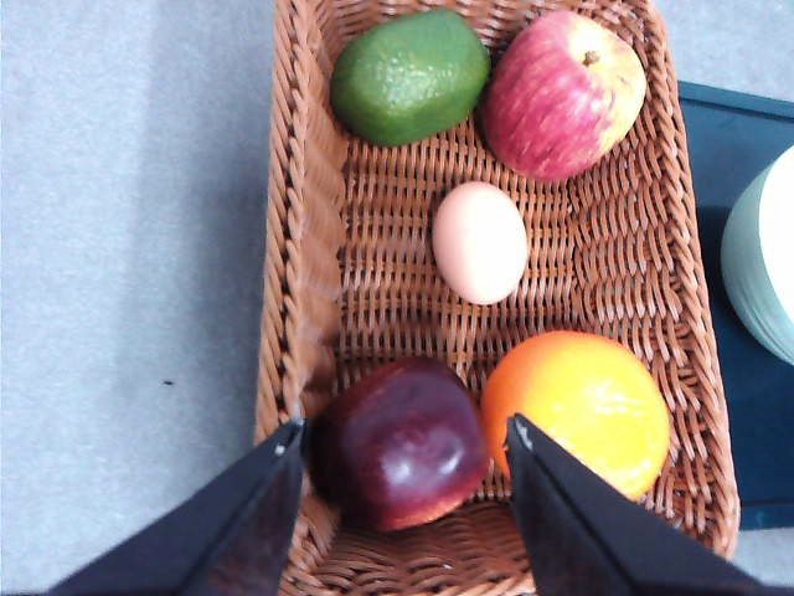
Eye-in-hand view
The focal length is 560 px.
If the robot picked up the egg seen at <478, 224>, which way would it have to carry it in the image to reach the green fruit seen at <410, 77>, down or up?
up
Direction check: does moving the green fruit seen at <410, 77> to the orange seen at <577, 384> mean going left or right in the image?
right
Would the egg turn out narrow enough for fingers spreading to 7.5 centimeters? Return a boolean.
True
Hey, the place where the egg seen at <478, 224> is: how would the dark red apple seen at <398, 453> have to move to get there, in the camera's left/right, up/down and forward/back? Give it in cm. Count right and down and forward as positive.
3.4, -8.8, 5.6
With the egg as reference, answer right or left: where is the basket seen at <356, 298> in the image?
left
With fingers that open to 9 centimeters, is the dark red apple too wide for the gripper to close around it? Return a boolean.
False
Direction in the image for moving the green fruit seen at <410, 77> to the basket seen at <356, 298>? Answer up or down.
down
